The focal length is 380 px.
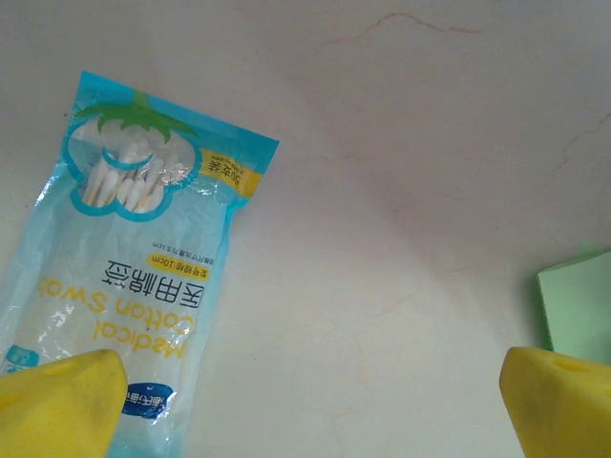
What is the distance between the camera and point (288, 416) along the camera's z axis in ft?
0.60

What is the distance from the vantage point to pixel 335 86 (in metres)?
0.22

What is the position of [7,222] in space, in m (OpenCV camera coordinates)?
(-0.131, -0.003, 0.162)

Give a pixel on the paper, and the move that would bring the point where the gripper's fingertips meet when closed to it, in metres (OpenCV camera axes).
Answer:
(578,301), offset (0.180, 0.013, 0.154)

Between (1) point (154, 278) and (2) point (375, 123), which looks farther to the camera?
(2) point (375, 123)

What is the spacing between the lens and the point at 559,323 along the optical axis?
0.24 meters

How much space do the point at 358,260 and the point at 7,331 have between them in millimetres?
161

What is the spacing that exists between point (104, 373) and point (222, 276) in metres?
0.10

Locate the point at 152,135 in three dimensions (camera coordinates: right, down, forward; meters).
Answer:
(-0.069, -0.042, 0.168)

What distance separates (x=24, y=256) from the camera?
0.512ft

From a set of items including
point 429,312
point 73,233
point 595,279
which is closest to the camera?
point 73,233

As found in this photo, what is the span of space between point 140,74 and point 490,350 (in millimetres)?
248

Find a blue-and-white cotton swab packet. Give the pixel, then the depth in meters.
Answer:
(134, 258), 0.157 meters

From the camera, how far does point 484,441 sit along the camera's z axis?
0.21 m

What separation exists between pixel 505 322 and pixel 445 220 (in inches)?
2.88

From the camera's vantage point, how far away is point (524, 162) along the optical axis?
25.2cm

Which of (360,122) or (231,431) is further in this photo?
(360,122)

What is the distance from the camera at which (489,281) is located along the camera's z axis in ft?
0.75

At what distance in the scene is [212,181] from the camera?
17.0 cm
